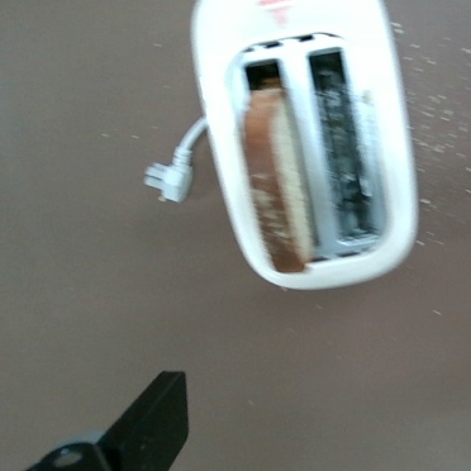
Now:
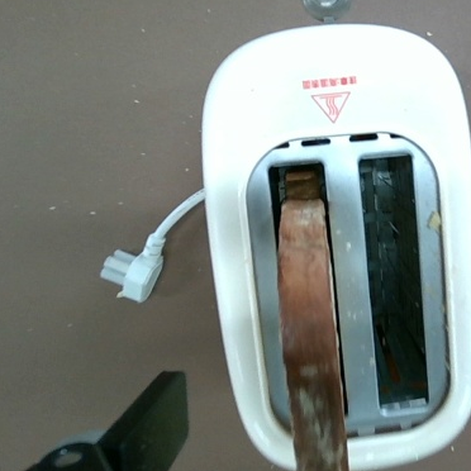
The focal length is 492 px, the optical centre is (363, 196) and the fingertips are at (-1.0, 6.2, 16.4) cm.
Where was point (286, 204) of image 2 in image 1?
[255, 90]
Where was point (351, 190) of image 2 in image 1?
[302, 78]
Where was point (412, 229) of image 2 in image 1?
[352, 107]
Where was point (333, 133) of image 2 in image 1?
[282, 37]
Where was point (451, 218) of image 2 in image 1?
[379, 93]
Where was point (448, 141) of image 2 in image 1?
[368, 34]
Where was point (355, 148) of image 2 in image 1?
[302, 48]
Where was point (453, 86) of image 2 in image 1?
out of view
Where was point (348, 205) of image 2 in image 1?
[302, 90]
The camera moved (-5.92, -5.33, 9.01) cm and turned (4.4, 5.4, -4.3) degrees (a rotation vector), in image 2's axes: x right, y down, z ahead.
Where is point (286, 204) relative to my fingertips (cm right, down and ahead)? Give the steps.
Same point in image 1: (255, 90)
Lens distortion: small
With the camera's turn undone = (255, 90) rotated by (-4.4, -5.4, 4.3) degrees = (214, 117)
Disparity in y = 117 - 204 = -87 px
Pixels from centre = 117 - 196 = -79 px
Depth = (focal length * move down - pixels from centre * move ahead) / disparity = (492 * (-5.33) - (-79) * 9.01) / (-87) = (-2622.36 - (-711.79)) / (-87) = -1910.57 / (-87) = 22.0 cm
Right of the camera = (x - centre x) * depth / focal length = (286 - 363) * 22.0 / 492 = -3.4 cm
Down from the camera = (y - centre y) * depth / focal length = (204 - 196) * 22.0 / 492 = 0.4 cm
Offset = (right, down, depth) - fingertips = (-3.4, 0.4, 22.0) - (-1.0, 6.2, 16.4) = (-2.4, -5.8, 5.6) cm
Between the fingers? no
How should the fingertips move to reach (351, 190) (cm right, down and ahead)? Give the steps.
Same point in image 1: (302, 78)
Lens distortion: small
With the camera's turn undone = (302, 78) rotated by (-4.4, -5.4, 4.3) degrees = (263, 110)
Disparity in x = 263 - 351 = -88 px
Pixels from centre = 263 - 363 = -100 px
Depth = (focal length * move right - pixels from centre * move ahead) / disparity = (492 * (-5.92) - (-100) * 9.01) / (-88) = (-2912.64 - (-901)) / (-88) = -2011.64 / (-88) = 22.9 cm
Right of the camera = (x - centre x) * depth / focal length = (351 - 363) * 22.9 / 492 = -0.6 cm
Down from the camera = (y - centre y) * depth / focal length = (190 - 196) * 22.9 / 492 = -0.3 cm
Offset = (right, down, depth) - fingertips = (-0.6, -0.3, 22.9) - (-1.0, 6.2, 16.4) = (0.4, -6.5, 6.5) cm
Between the fingers? no
